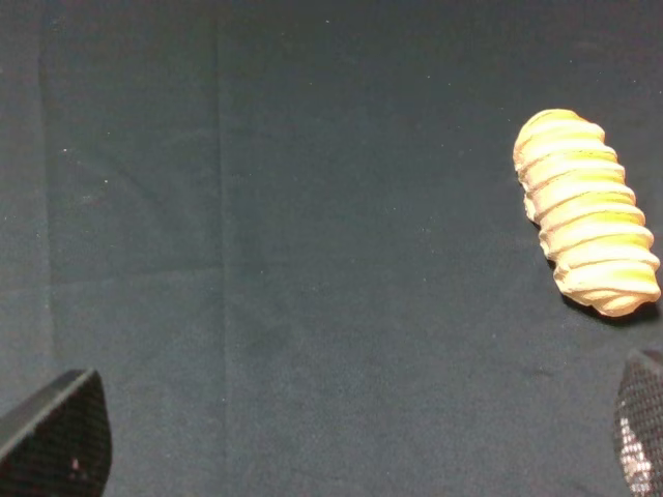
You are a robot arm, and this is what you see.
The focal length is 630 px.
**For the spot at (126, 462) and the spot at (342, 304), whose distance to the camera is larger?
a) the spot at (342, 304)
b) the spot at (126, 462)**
a)

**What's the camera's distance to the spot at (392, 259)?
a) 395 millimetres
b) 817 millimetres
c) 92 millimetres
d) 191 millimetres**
a)

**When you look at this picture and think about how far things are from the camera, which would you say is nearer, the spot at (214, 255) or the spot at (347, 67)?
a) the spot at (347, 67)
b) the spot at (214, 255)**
b)

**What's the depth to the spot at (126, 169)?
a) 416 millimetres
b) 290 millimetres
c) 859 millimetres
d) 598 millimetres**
a)

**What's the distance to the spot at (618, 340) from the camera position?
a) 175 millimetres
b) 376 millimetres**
b)

